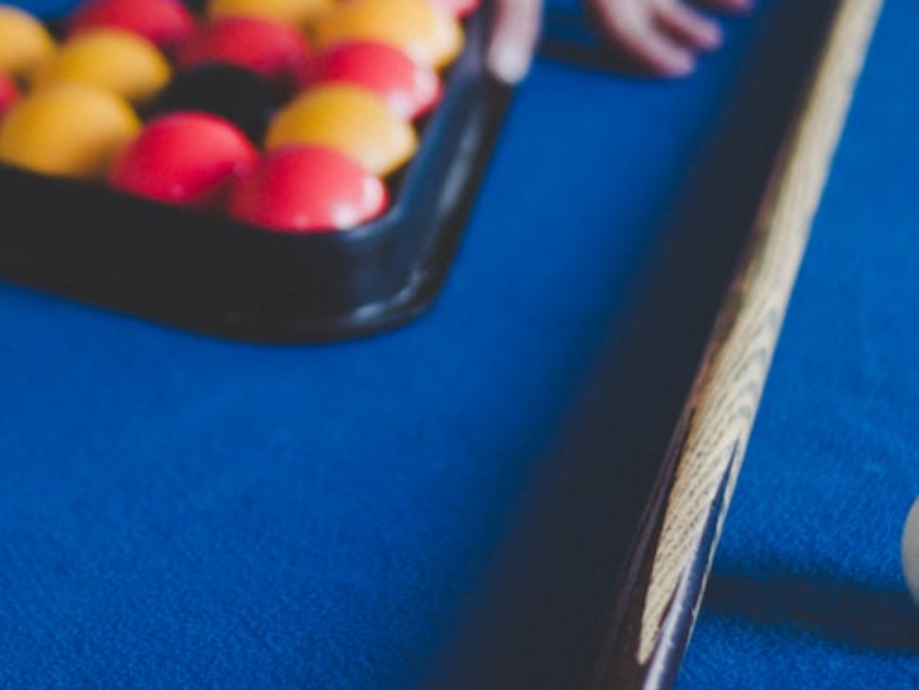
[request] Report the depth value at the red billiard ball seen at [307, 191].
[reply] 0.819 m.
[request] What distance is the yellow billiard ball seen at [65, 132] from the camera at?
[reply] The yellow billiard ball seen at [65, 132] sits about 0.866 m away.
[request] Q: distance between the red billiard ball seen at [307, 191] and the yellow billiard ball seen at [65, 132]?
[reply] Just about 0.094 m.
